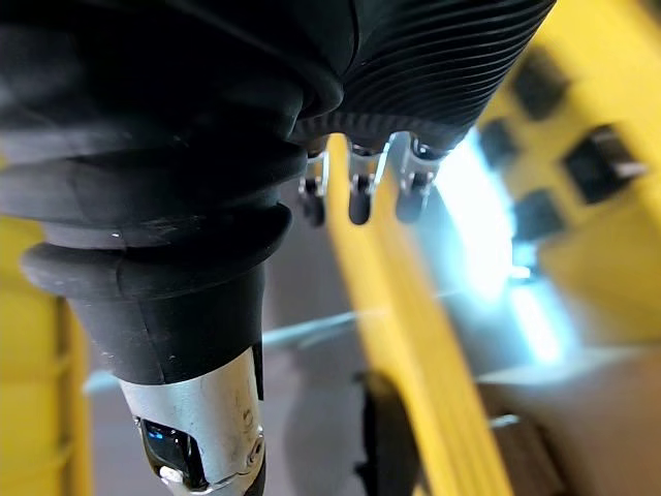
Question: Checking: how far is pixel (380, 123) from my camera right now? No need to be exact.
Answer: 9 centimetres

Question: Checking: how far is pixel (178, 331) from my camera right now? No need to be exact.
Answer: 6 centimetres

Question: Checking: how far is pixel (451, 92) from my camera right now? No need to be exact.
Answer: 8 centimetres

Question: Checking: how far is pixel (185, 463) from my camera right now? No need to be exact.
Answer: 8 centimetres

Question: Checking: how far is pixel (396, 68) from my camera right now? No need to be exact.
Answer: 7 centimetres

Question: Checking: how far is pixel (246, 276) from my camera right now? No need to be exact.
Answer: 7 centimetres

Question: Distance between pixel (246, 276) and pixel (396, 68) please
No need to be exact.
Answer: 6 centimetres

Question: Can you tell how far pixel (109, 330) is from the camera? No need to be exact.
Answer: 6 centimetres

